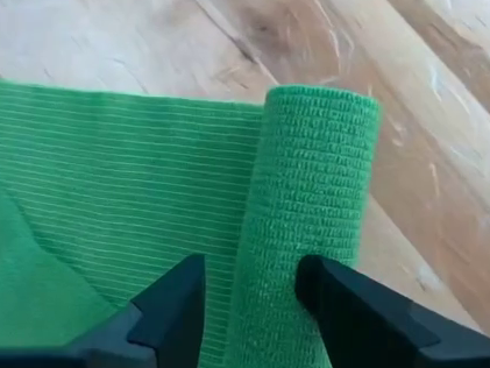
the roll @ (296, 238) sideways distance from gripper: Right 0.008 m
depth of the roll @ (296, 238): 0.103 m
